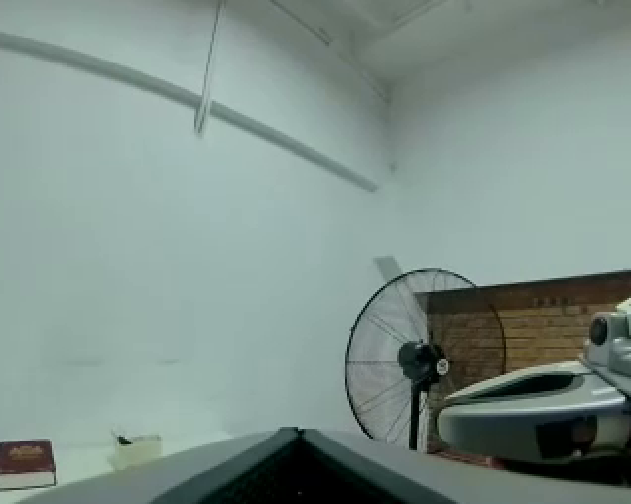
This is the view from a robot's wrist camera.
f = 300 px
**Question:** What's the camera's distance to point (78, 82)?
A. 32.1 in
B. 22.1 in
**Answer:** A.

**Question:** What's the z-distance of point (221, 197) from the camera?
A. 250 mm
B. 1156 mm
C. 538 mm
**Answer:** B.

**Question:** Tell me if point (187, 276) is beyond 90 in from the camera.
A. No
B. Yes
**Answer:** A.

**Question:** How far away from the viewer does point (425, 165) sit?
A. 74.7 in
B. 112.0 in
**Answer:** A.

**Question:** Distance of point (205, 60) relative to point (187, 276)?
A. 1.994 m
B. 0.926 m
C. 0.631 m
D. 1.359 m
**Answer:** B.

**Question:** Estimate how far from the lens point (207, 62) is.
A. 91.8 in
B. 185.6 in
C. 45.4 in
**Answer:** C.

